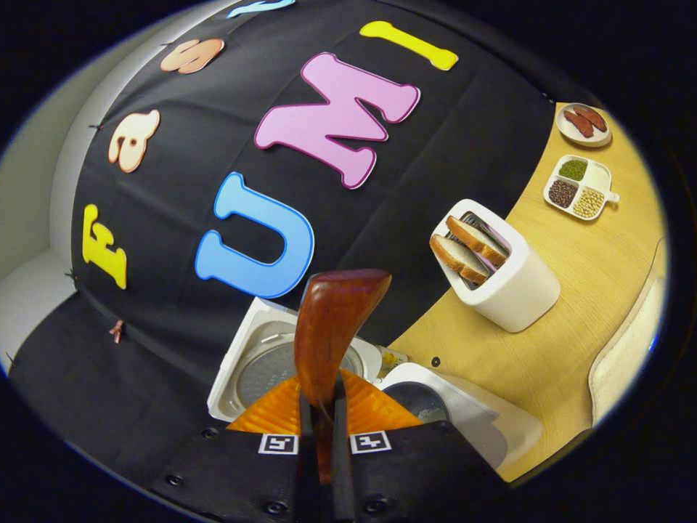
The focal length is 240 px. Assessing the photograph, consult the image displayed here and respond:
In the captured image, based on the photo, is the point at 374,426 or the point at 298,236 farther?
the point at 298,236

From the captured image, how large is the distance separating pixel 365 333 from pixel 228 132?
2.412 ft

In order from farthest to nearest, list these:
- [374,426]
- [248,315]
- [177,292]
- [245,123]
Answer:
[177,292] > [245,123] > [248,315] > [374,426]

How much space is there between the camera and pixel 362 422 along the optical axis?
78 millimetres

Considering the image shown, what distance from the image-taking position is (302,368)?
9.1cm

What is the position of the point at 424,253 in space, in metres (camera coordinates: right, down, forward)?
(0.201, -0.023, 0.589)

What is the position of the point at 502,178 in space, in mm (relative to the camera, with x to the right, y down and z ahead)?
(427, -254, 490)

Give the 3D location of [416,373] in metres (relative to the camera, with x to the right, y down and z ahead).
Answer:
(0.104, 0.182, 0.293)

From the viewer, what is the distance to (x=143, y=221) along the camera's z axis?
1.625 ft

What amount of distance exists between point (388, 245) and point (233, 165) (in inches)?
17.67

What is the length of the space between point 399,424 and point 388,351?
0.457m

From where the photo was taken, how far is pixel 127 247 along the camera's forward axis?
494 mm

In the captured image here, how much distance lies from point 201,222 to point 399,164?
0.538 metres

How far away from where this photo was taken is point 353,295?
8.2cm

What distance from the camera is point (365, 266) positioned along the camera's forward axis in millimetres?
595

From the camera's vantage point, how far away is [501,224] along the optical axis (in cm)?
28.2

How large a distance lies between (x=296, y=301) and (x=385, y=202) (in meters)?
0.387

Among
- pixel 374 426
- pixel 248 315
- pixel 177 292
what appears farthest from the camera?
pixel 177 292

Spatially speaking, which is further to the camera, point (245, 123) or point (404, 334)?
point (404, 334)

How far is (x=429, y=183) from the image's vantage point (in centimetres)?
50.7

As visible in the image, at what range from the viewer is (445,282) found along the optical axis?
622 mm

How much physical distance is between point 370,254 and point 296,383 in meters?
0.488
